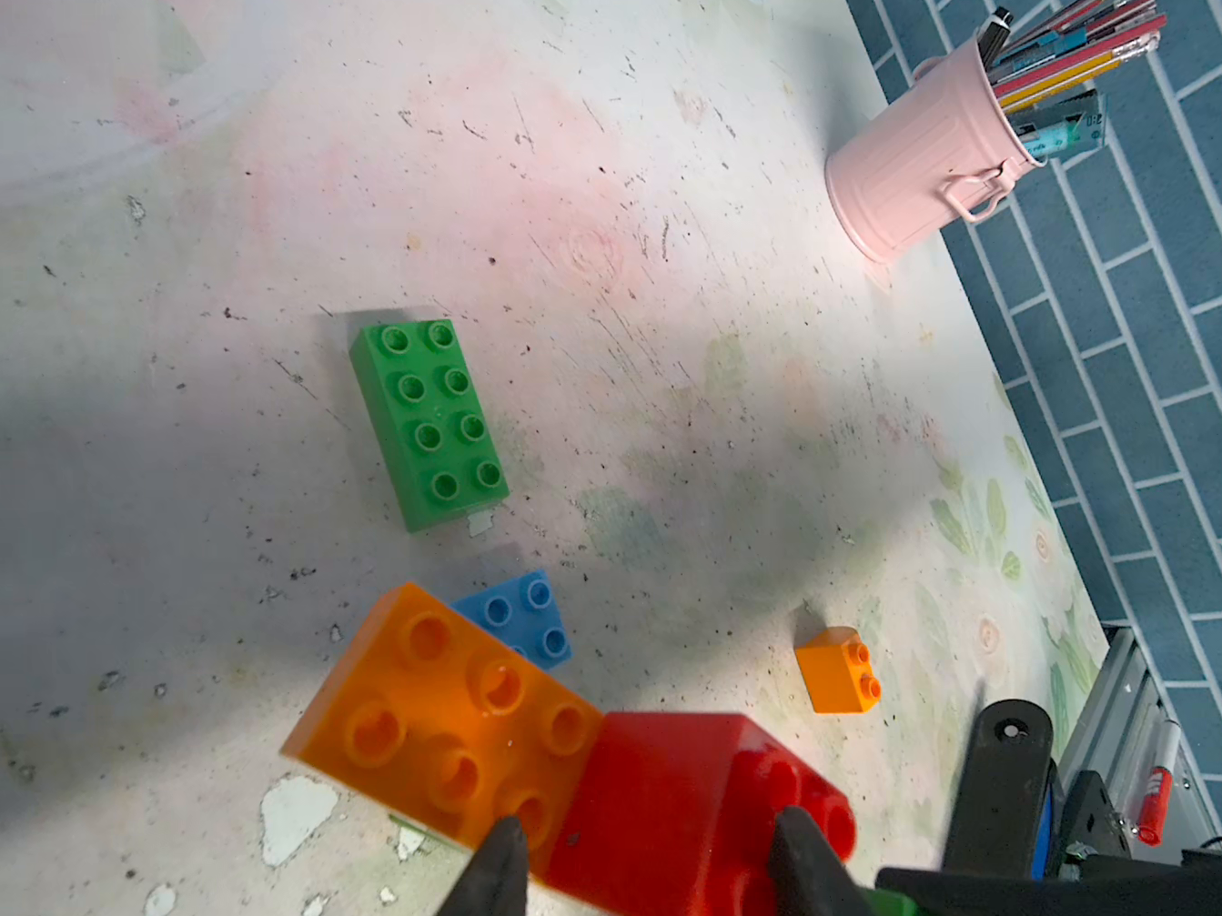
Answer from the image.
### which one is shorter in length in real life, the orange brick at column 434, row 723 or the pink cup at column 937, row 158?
orange brick

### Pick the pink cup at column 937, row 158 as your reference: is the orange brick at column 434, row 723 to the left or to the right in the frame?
left

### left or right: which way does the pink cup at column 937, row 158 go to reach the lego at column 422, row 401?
left

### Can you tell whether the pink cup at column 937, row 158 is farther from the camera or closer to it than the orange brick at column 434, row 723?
farther

